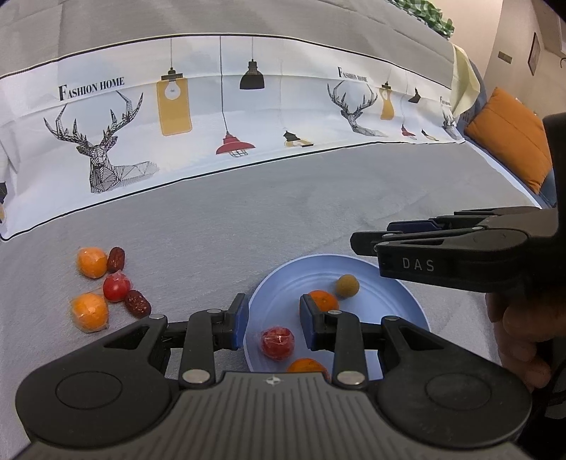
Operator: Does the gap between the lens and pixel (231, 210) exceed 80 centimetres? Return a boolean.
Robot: false
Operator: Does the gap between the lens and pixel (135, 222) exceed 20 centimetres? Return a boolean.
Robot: true
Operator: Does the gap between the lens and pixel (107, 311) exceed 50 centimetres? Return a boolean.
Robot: false
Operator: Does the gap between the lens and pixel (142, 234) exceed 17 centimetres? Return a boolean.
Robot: true
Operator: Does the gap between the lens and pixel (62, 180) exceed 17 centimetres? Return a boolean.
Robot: true
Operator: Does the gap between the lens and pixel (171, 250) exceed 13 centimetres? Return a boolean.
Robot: true
